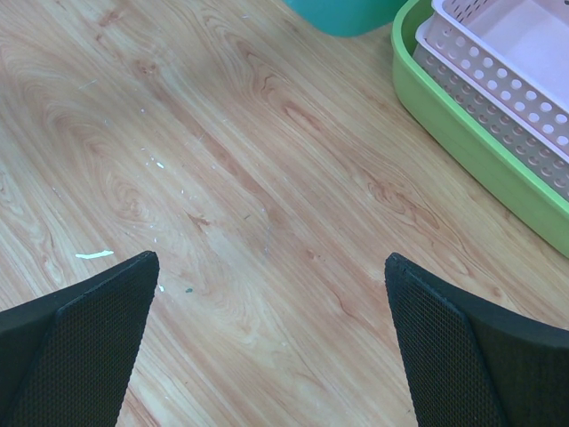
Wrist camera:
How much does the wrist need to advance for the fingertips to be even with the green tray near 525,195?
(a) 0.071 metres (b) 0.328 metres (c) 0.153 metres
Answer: (c) 0.153 metres
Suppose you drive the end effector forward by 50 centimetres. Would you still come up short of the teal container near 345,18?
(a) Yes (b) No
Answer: (b) No
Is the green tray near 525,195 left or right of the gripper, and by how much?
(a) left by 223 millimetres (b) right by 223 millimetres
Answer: (b) right by 223 millimetres
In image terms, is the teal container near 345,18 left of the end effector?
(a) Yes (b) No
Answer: (b) No
